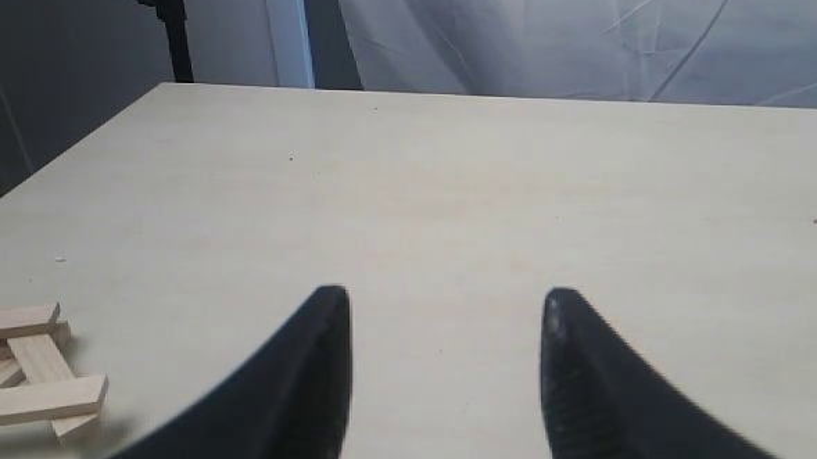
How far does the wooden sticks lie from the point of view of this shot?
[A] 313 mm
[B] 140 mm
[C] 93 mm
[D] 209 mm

A

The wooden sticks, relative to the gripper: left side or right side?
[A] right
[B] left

B

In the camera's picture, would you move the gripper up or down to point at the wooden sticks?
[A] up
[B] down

B

